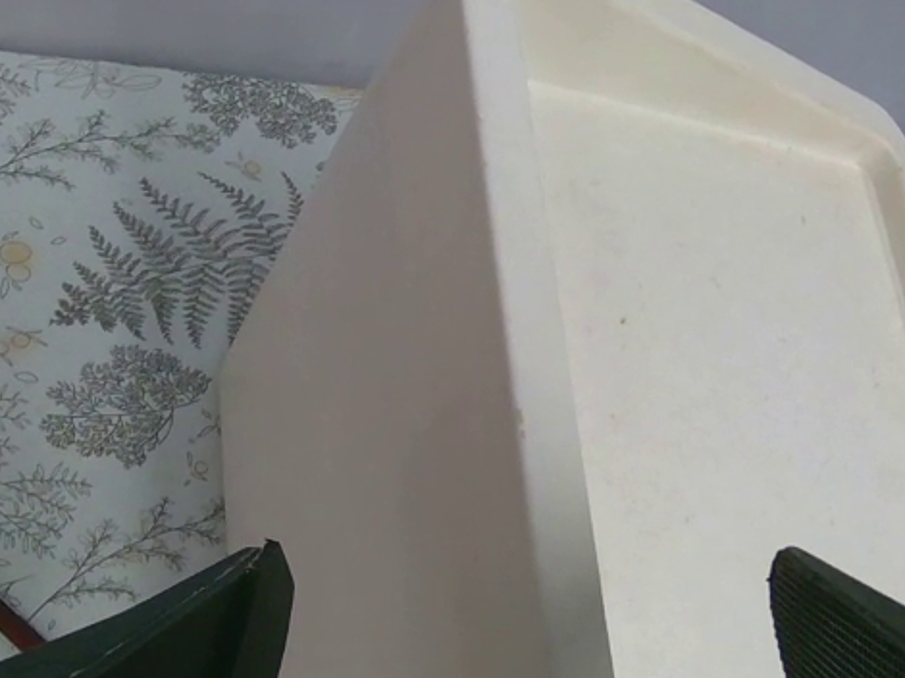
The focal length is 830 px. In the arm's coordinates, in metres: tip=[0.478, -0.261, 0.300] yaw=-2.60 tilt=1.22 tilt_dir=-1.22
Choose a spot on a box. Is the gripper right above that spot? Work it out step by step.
Box: pixel (719, 463)
Going straight down, the gripper lands at: (519, 558)
Offset right in the image: about 0.073 m
Offset up in the image: about 0.036 m
Image right, in the arm's axes = (cos(yaw), sin(yaw)) = (cos(-2.60), sin(-2.60)) = (-0.857, -0.516)
Image up, in the arm's axes = (-sin(yaw), cos(yaw)) = (0.516, -0.857)
Move = offset right * image right + offset up * image up = 0.073 * (-0.857, -0.516) + 0.036 * (0.516, -0.857) = (-0.044, -0.069) m
New position = tip + move = (0.478, -0.261) + (-0.044, -0.069) = (0.434, -0.330) m
Distance to move = sqrt((-0.044)^2 + (-0.069)^2) = 0.082 m
Lined up (within 0.02 m)? 0.082 >= 0.02, so no
